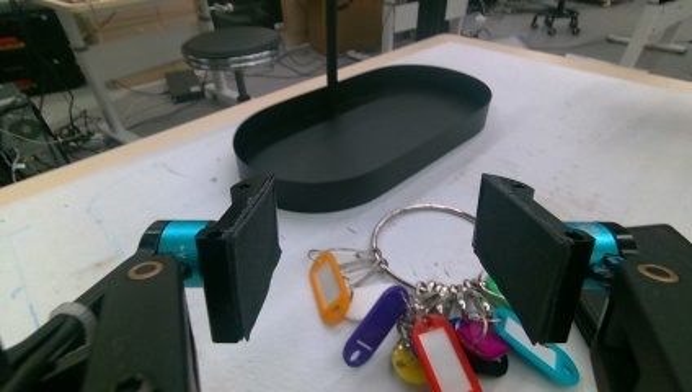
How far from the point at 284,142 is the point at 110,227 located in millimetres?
170

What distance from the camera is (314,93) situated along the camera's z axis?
39.3 cm

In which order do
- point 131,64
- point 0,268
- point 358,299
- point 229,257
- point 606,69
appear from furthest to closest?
point 131,64, point 606,69, point 0,268, point 358,299, point 229,257

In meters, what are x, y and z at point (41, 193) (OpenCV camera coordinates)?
(-0.270, -0.002, 0.311)

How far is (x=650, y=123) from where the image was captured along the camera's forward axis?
15.20 inches

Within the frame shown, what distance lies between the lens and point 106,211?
11.38 inches

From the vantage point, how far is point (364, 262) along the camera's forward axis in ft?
0.782

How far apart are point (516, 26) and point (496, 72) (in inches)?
129.84

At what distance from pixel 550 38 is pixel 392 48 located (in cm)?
150.4

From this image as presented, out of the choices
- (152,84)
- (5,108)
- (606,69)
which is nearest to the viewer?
(606,69)

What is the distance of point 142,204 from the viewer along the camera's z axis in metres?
0.293

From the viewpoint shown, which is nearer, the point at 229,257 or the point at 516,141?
the point at 229,257

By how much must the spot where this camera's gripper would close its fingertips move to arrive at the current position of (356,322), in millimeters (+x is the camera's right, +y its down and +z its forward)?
(-4, 65, 90)

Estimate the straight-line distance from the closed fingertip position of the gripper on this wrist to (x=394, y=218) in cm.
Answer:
16.2

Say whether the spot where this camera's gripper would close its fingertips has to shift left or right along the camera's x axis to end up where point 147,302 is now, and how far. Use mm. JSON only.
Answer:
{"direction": "left", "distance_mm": 44}

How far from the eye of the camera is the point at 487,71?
525mm

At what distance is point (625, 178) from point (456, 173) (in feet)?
0.479

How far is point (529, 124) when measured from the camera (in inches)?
15.24

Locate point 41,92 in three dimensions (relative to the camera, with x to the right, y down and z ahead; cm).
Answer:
(-182.3, -62.1, 210.4)

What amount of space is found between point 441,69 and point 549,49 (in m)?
2.785

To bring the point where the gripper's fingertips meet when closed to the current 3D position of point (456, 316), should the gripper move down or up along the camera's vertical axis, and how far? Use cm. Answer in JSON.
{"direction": "down", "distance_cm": 5.6}

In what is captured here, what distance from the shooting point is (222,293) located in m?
0.075

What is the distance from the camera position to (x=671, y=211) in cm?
27.2

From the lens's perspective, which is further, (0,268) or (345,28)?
(345,28)

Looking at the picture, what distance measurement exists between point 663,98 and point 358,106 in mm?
376

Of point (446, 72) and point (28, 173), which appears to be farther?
point (28, 173)

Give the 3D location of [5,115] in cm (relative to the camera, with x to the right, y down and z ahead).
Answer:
(-115.1, -27.3, 119.1)
